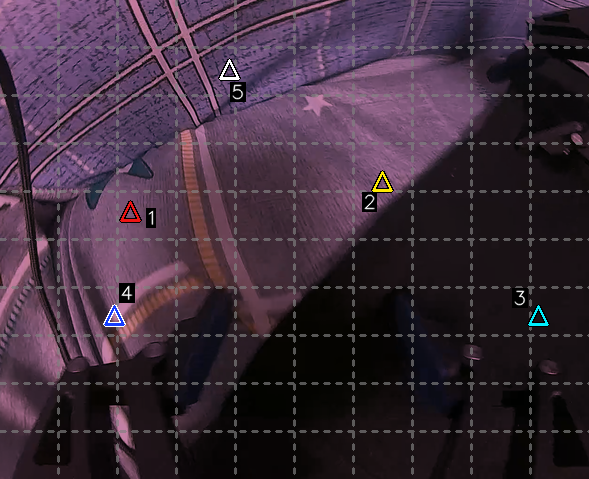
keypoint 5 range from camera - 0.122 m
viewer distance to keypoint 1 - 0.137 m
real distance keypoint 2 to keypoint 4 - 0.150 m
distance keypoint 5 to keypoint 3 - 0.204 m
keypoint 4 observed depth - 0.119 m
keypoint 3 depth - 0.108 m
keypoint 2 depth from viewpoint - 0.137 m
